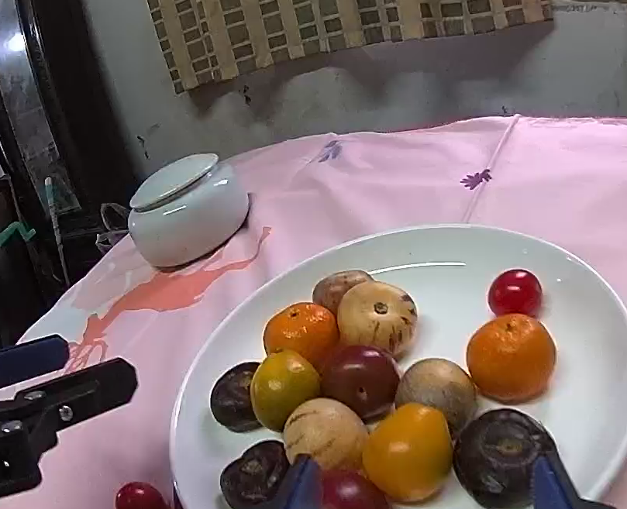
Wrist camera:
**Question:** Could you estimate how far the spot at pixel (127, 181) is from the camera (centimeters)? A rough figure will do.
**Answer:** approx. 152 centimeters

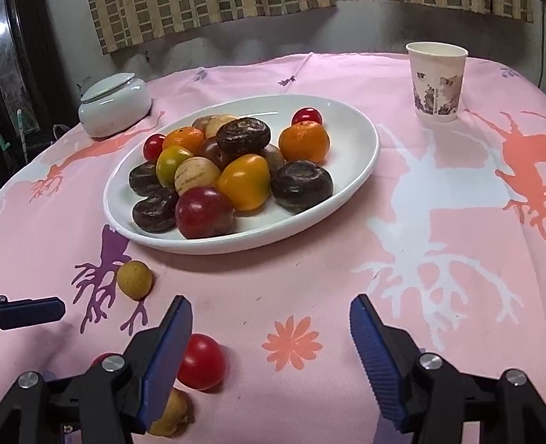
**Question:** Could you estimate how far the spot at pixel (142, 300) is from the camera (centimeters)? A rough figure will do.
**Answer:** approx. 20 centimeters

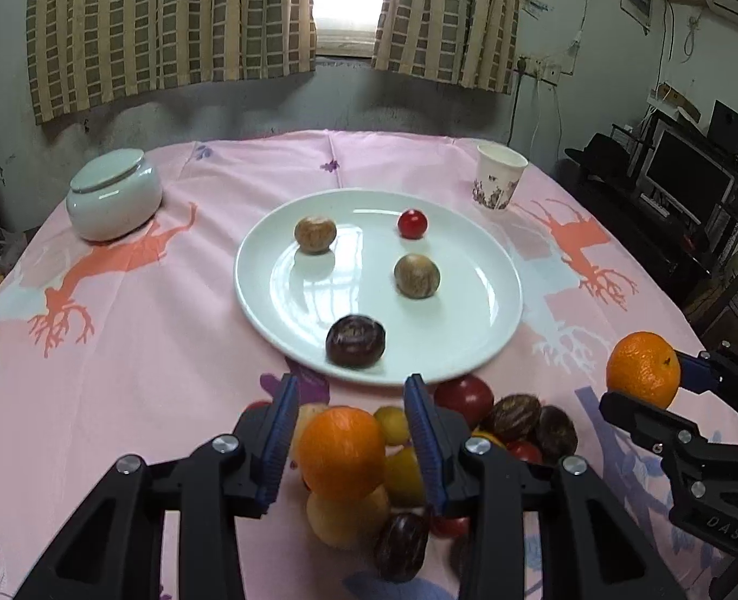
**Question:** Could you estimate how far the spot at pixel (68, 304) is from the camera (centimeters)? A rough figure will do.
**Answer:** approx. 24 centimeters

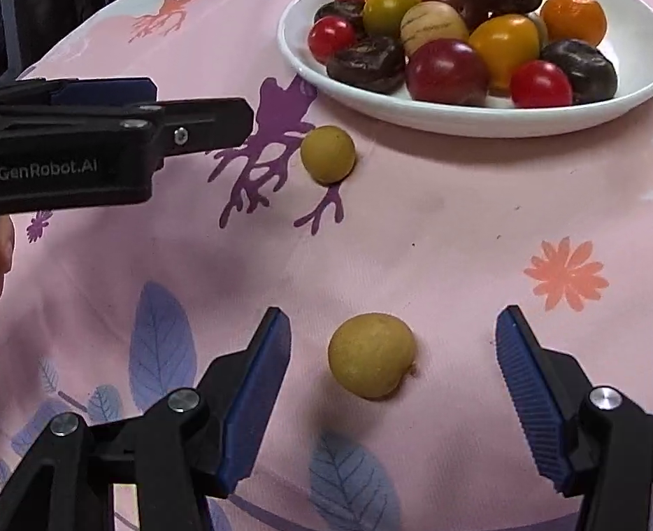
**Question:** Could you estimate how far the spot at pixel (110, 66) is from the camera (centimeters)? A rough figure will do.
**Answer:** approx. 34 centimeters

